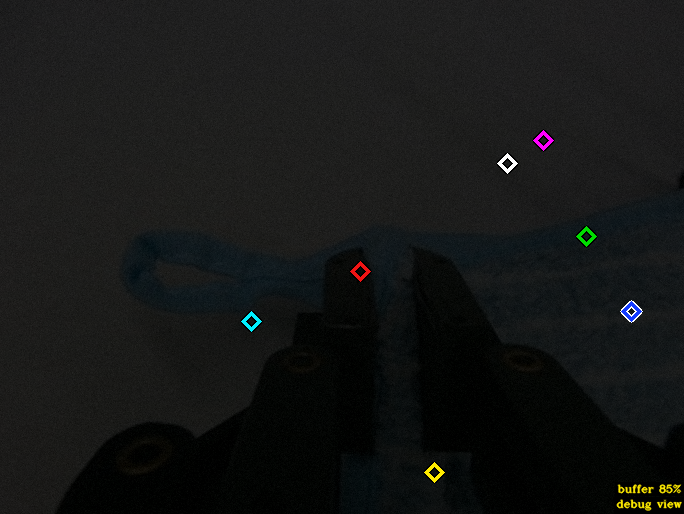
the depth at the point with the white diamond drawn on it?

Looks like 15.5 centimetres.

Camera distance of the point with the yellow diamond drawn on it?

Roughly 7.9 centimetres from the viewpoint.

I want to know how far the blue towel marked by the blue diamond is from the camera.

Roughly 10.2 centimetres from the viewpoint.

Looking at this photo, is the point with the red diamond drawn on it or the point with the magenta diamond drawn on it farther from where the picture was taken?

the point with the magenta diamond drawn on it

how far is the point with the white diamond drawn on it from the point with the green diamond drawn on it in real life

I get 4.6 centimetres.

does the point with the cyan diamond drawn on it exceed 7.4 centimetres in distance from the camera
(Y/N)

Y

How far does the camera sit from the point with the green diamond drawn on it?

About 11.8 centimetres from the camera.

